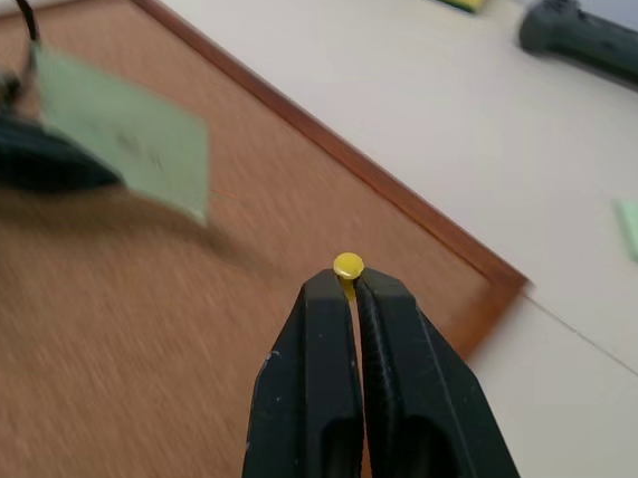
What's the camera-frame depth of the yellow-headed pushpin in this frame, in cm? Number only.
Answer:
9.9
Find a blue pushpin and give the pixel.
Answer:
Blue pushpin not visible.
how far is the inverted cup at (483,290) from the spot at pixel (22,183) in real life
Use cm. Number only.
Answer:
Not in the image.
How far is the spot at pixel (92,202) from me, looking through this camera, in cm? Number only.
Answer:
22.5
